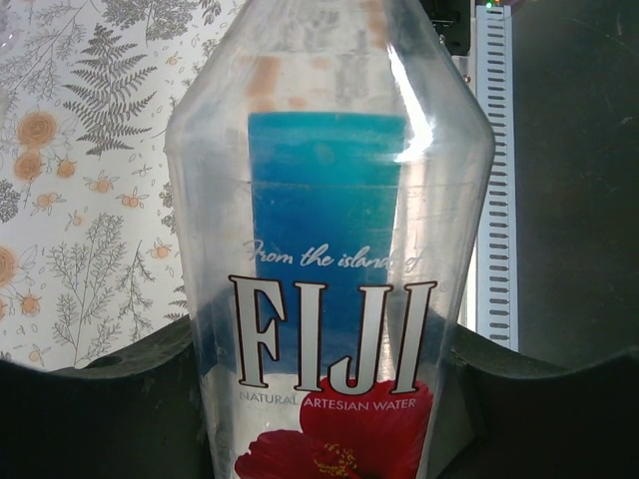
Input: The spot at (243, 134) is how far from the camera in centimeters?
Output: 6.0 cm
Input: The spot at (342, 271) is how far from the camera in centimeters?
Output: 6.0 cm
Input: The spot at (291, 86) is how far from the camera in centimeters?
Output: 6.0 cm
